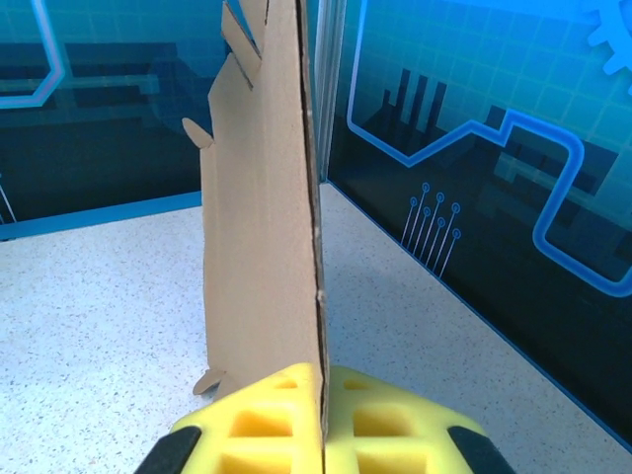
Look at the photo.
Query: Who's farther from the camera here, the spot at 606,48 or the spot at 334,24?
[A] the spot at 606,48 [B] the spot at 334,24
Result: B
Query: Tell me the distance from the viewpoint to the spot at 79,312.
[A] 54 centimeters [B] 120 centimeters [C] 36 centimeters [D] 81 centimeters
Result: A
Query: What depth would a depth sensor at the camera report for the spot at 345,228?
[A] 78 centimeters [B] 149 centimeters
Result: A
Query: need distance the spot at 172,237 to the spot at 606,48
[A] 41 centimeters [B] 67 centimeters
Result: B
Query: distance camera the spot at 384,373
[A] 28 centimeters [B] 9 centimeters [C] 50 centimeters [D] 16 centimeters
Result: C
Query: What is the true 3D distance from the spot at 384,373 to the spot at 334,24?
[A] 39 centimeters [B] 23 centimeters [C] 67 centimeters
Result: C
